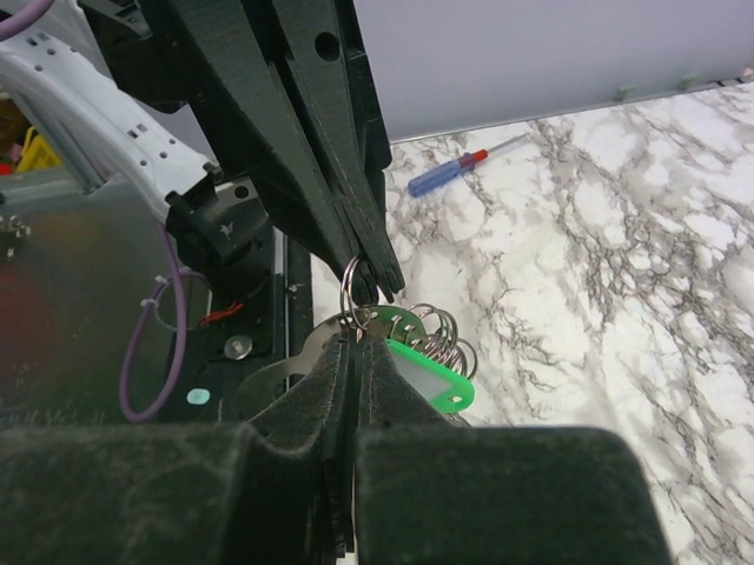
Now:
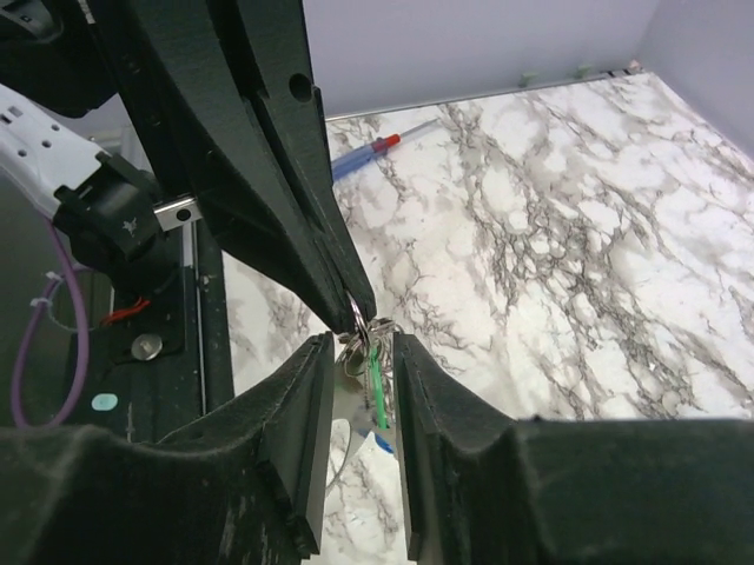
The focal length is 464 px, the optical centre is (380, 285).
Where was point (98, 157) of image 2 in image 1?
[205, 167]
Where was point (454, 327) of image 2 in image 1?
[543, 342]
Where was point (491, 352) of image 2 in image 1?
[585, 370]
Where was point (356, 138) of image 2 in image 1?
[443, 154]
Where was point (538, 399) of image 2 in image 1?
[640, 424]
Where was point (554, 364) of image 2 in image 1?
[657, 386]
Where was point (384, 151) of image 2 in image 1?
[471, 166]
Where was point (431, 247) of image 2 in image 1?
[520, 261]
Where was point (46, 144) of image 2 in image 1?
[163, 155]
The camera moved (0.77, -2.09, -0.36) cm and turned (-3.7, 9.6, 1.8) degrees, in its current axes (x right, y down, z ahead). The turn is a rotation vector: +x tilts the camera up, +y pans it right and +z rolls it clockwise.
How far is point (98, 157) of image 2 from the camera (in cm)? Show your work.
In image 1: (205, 167)
Lens distortion: small
Without the rotation = (205, 167) rotated by (3.7, -9.6, -1.8) degrees = (100, 130)
Shift in y = 130 − 157 = -27 px
Pixels from centre = 130 − 285 = -155 px
Depth = (focal length × move down − pixels from centre × move ahead) ÷ shift = (464 × (-2.09) − (-155) × (-0.36)) ÷ (-27) = (-969.76 − 55.8) ÷ (-27) = -1025.56 ÷ (-27) = 38.0 cm
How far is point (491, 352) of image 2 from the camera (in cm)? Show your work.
In image 1: (585, 370)
Lens distortion: small
Without the rotation = (585, 370) rotated by (3.7, -9.6, -1.8) degrees = (498, 331)
Shift in y = 331 − 352 = -21 px
Pixels from centre = 331 − 285 = 46 px
Depth = (focal length × move down − pixels from centre × move ahead) ÷ shift = (464 × (-2.09) − 46 × (-0.36)) ÷ (-21) = (-969.76 − (-16.56)) ÷ (-21) = -953.2 ÷ (-21) = 45.4 cm
